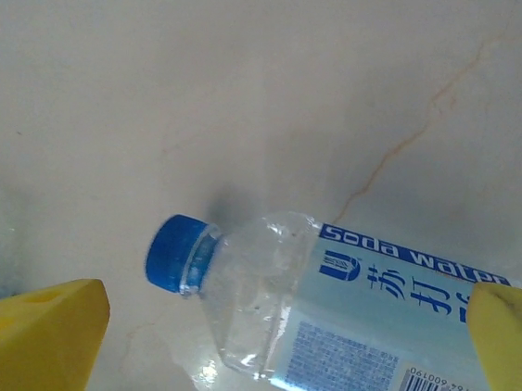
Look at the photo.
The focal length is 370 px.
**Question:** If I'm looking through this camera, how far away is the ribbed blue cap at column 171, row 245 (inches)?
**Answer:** Approx. 5.8 inches

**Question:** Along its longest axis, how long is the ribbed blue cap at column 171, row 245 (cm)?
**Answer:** Approx. 3.0 centimetres

